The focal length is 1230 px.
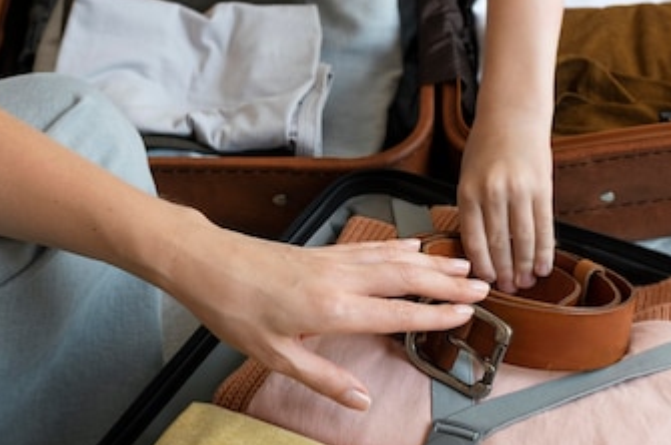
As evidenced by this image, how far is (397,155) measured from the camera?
1.04 meters

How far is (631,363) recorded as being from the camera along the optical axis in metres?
0.78

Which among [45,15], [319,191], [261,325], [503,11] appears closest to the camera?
[261,325]

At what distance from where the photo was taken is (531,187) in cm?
81

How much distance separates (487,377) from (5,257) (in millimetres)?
336

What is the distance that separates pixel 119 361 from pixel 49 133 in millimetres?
180

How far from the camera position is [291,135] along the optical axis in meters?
1.09

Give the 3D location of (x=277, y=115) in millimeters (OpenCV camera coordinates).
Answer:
(-51, -94, 1086)

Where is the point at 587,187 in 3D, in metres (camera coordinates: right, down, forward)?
(0.21, -0.03, 1.03)

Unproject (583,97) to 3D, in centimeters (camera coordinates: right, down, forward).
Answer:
(22, -11, 109)

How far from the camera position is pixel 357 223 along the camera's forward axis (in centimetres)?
97

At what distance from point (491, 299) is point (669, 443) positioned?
0.14 m

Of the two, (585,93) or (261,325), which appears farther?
(585,93)

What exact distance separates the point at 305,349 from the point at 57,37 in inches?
24.0

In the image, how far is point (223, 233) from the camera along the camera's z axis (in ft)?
2.48

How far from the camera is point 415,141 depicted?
106 centimetres

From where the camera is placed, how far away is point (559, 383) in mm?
780

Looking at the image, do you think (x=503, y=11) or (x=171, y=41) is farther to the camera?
(x=171, y=41)

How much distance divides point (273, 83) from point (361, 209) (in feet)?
0.54

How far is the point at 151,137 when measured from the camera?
1105 mm

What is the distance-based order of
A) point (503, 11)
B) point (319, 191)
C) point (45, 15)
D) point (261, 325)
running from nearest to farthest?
1. point (261, 325)
2. point (503, 11)
3. point (319, 191)
4. point (45, 15)

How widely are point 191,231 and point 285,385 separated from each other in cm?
12

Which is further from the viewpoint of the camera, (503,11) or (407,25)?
(407,25)
